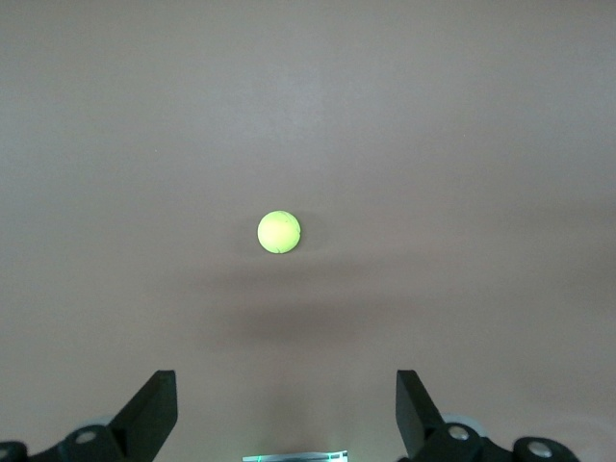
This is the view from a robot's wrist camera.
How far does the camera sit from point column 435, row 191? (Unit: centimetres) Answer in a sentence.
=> From where the picture was taken, point column 435, row 191 is about 60.4 centimetres away.
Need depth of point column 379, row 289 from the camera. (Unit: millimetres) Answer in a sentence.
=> The range from the camera to point column 379, row 289 is 632 millimetres.
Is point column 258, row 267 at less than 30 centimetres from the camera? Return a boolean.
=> False
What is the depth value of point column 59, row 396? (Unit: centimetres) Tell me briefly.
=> Point column 59, row 396 is at a depth of 65.7 centimetres.
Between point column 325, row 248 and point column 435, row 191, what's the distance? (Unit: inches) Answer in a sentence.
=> Point column 325, row 248 and point column 435, row 191 sit about 7.9 inches from each other.
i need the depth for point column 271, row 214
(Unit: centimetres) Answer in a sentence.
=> From the lens, point column 271, row 214 is about 57.5 centimetres away.
